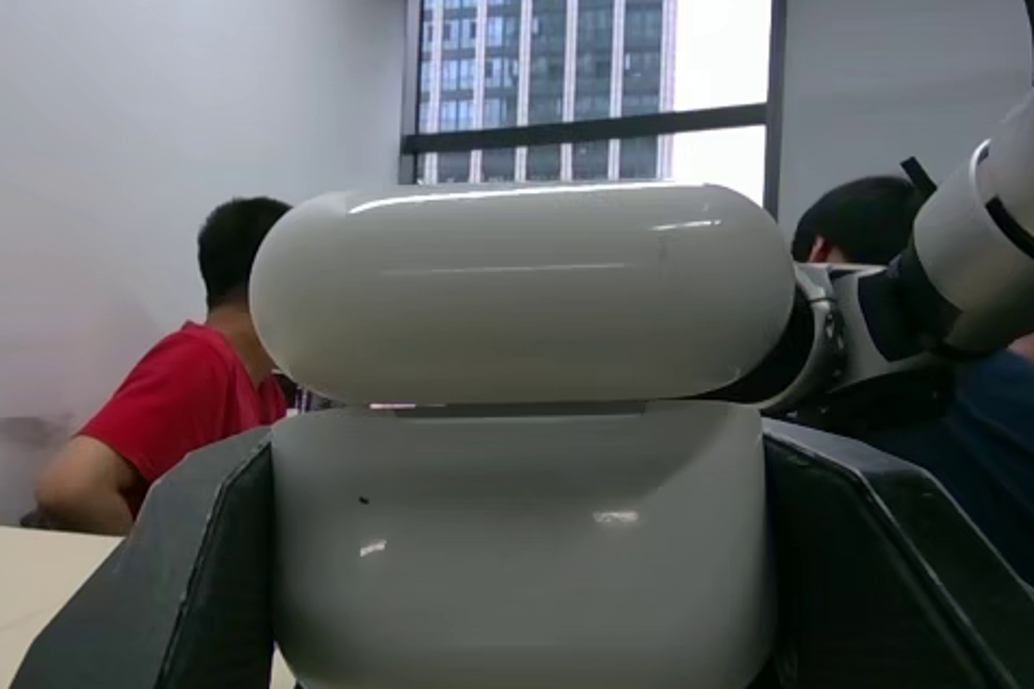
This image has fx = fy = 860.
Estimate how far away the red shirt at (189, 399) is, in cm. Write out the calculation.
True size ~ 18.7 cm
Opposite edges: (112, 449), (242, 366)
Size in the image = sqrt((242 - 112)**2 + (449 - 366)**2) = 154 px
Distance from the camera = focal length * true size / size in the image = 860 * 18.7 / 154 = 104.4 cm
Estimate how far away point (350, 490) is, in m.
0.086
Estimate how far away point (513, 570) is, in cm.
8.1
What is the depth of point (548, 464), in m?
0.084
